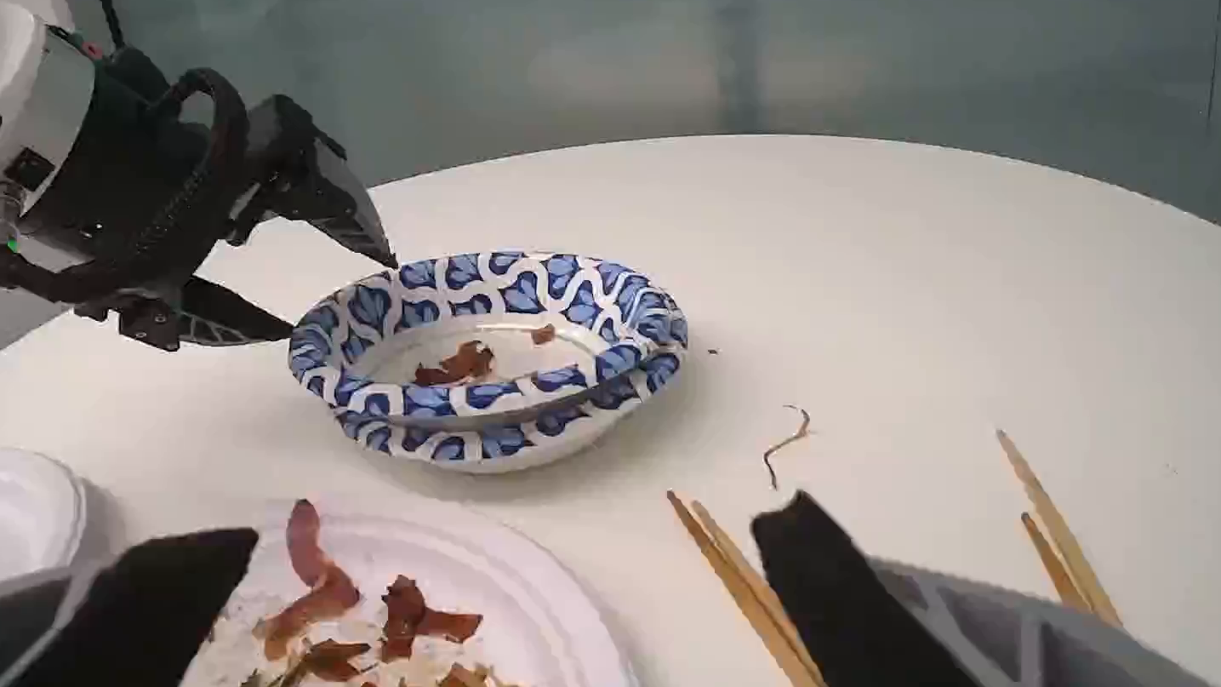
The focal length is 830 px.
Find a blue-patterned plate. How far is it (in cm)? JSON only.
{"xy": [401, 320], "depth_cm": 46.9}
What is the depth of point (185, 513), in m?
0.402
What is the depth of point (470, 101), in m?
1.008
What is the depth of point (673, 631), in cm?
28.7
